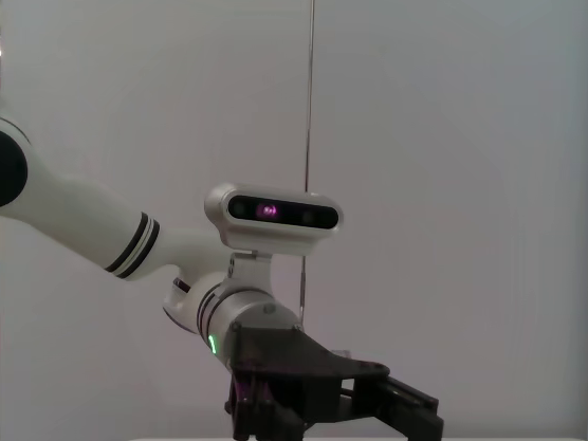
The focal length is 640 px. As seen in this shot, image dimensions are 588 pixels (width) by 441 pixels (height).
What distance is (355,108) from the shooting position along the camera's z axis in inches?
30.40

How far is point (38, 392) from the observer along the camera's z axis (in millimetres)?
770

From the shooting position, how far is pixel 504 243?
0.793m

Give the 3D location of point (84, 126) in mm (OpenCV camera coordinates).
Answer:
(-243, -109, 755)

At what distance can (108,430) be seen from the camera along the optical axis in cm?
77.4

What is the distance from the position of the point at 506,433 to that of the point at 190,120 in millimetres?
549

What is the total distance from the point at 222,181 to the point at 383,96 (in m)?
0.219

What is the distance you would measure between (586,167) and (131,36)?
1.873ft

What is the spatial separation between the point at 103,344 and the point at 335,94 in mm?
407

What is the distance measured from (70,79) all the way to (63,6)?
0.083 m

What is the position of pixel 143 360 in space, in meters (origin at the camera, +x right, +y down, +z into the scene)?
(-0.180, 0.168, 0.773)

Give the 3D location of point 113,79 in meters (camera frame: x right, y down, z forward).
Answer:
(-0.208, -0.163, 0.755)

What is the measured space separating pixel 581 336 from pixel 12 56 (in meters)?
0.761

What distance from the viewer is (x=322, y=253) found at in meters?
0.778

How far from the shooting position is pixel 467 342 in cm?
79.5

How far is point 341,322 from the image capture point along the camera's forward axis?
2.572 feet

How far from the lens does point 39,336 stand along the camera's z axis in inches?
30.19

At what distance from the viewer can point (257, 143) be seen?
0.767 m
